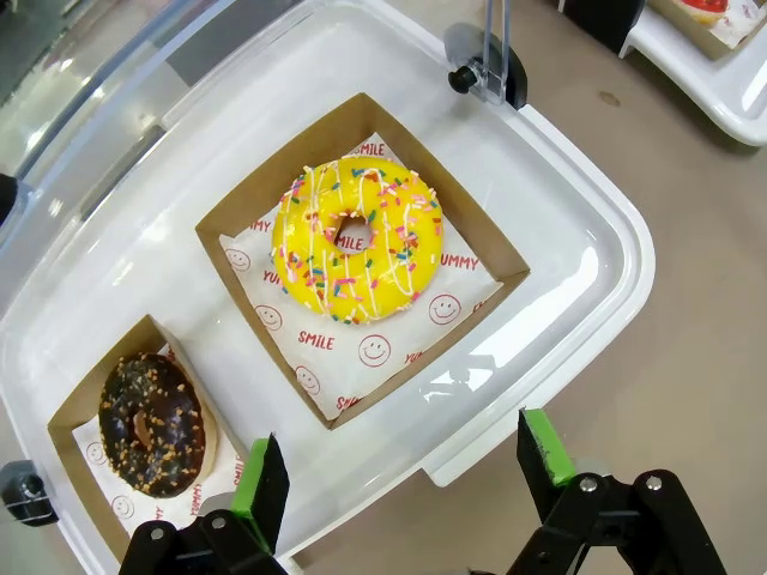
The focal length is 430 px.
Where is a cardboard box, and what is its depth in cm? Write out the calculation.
Pixel: (357, 119)
Edge pixels: (257, 336), (452, 176)
Apparent size = sqrt((452 - 257)^2 + (336 - 176)^2) = 252 px
Physical size: about 13.5 cm
Depth = focal length * physical size / apparent size = 430 * 13.5 / 252 = 23.0 cm
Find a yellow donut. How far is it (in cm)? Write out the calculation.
Pixel: (357, 288)
Edge pixels: (273, 240), (441, 240)
Apparent size = 441 - 273 = 168 px
Physical size: about 8.9 cm
Depth = focal length * physical size / apparent size = 430 * 8.9 / 168 = 22.8 cm
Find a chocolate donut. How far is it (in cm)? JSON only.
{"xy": [156, 431], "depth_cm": 21.6}
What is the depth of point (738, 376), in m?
0.211
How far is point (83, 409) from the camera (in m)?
0.259
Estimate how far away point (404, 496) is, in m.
0.236
